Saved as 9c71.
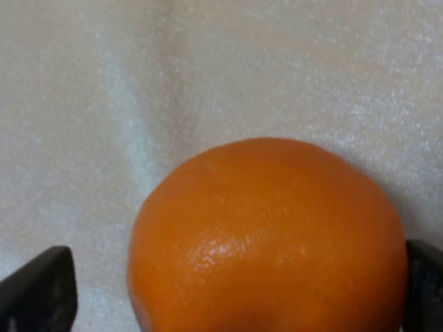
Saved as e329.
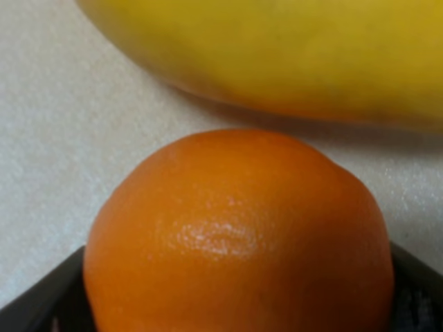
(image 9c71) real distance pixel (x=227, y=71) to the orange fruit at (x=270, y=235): 6.7cm
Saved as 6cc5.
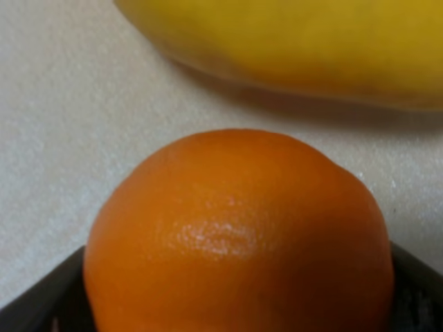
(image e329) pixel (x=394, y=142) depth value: 13.4cm
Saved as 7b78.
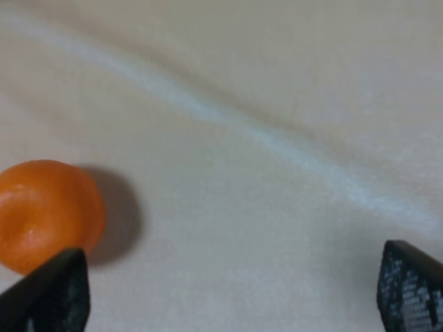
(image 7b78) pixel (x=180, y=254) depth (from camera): 32.3cm
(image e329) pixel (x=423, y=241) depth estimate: 14.5cm
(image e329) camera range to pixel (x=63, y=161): 13.6cm
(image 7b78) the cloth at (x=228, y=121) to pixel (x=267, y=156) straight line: 4.1cm
